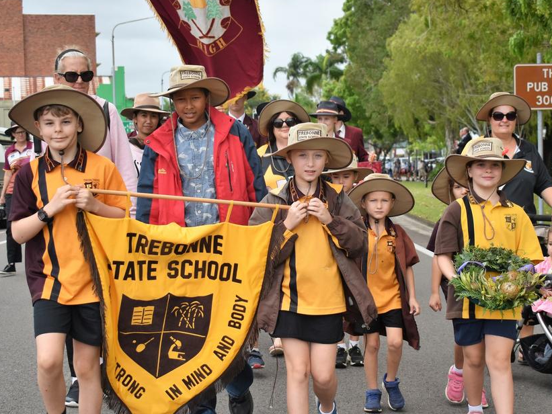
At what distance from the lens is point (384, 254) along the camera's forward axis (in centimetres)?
575

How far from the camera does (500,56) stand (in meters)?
27.0

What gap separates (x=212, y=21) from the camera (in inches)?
251

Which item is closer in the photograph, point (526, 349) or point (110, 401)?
point (110, 401)

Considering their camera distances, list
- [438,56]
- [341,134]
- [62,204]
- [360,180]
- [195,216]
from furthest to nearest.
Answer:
1. [438,56]
2. [341,134]
3. [360,180]
4. [195,216]
5. [62,204]

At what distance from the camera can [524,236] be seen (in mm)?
5020

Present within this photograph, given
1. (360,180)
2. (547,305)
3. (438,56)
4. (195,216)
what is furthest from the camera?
(438,56)

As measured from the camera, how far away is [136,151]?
7388 mm

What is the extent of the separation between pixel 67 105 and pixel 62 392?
149 centimetres

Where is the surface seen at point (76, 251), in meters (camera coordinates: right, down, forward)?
(-1.01, 0.22, 4.30)

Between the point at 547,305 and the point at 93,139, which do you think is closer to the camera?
the point at 93,139

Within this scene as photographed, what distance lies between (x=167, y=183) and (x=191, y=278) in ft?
2.24

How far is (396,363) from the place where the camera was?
5570 millimetres

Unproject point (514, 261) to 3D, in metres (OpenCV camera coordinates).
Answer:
(1.36, 0.31, 4.74)

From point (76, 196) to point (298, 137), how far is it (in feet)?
4.01

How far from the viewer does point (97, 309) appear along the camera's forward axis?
4326 millimetres

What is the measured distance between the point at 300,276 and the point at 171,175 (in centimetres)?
106

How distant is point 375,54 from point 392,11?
130 inches

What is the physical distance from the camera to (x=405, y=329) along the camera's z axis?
18.6 ft

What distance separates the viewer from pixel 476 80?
4320 cm

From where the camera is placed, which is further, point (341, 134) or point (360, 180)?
point (341, 134)

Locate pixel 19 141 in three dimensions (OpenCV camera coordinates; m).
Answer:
(-3.63, -0.93, 12.01)

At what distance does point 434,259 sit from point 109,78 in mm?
62396
